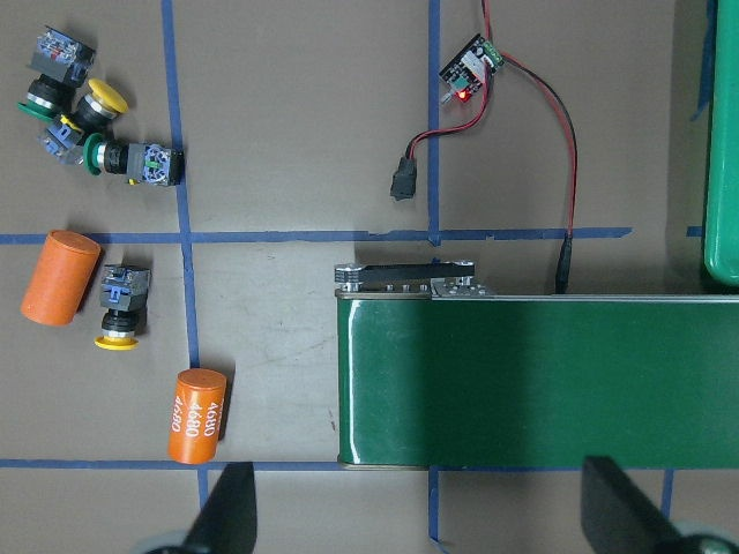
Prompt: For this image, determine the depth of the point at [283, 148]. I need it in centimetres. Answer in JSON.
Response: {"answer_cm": 50.0}

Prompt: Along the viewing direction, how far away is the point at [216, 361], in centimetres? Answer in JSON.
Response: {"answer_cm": 54.2}

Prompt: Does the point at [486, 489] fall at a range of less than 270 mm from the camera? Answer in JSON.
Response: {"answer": false}

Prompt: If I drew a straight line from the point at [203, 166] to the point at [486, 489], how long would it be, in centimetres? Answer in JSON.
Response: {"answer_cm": 42.9}

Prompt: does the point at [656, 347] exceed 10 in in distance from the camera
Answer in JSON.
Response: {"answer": true}

